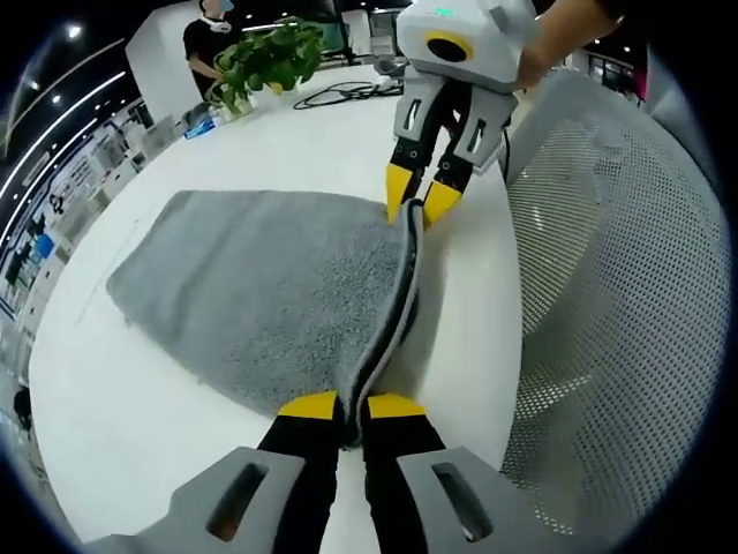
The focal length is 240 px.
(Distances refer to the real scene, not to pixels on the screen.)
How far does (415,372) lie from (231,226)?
0.21 m

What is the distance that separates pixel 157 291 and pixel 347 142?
12.58 inches

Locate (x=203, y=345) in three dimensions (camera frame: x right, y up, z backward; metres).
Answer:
(-0.116, -0.047, -0.145)

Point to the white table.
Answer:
(128,417)

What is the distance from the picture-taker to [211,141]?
518 mm

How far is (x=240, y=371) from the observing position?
13.3 cm

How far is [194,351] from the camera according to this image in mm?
144

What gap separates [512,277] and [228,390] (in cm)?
21.6

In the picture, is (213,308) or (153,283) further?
(153,283)

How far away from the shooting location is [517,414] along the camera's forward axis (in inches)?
4.25

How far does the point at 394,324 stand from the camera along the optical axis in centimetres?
13.3

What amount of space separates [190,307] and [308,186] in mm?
181

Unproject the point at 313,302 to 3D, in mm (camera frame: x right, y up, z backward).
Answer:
(-33, -14, -155)

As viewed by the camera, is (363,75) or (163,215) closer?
(163,215)

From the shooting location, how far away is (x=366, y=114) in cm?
40.8

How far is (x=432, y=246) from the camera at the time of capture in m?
0.19

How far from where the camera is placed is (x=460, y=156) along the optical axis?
14.2cm

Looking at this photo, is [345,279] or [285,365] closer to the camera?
[285,365]
